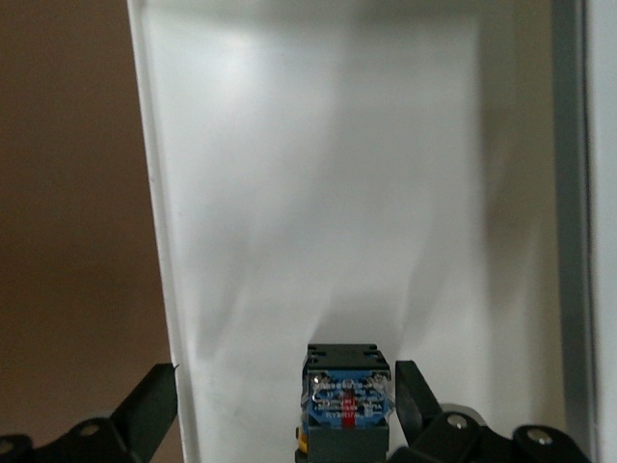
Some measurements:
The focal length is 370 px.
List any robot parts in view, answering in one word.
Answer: Gripper
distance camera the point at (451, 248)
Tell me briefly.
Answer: Looks like 7.2 inches.
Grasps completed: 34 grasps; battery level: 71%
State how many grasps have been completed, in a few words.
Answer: 34 grasps
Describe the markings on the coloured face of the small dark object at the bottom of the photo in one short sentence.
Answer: It is mostly blue with fine pale markings and a red patch near the middle.
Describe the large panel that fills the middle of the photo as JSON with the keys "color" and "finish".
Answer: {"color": "white", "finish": "smooth and slightly shiny"}
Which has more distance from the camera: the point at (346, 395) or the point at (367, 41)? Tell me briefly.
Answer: The point at (367, 41), I'd say.
